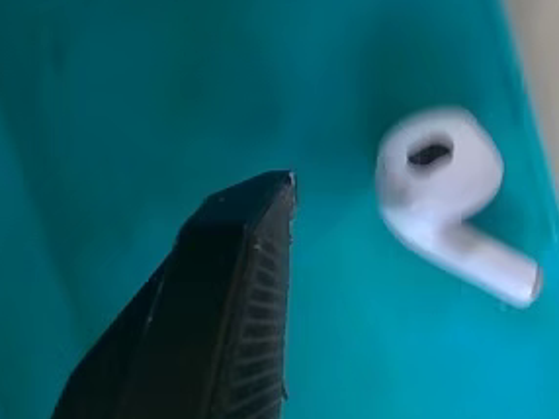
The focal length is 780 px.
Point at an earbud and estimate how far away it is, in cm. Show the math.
Location: (440, 165)
Endpoints: (418, 116), (475, 285)
Size in the image = sqrt((475 - 418)^2 + (285 - 116)^2) = 178 px
Real size: about 2.6 cm
Depth = focal length * real size / size in the image = 780 * 2.6 / 178 = 11.4 cm
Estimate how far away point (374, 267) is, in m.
0.117
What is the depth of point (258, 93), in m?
0.114
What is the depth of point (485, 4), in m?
0.119
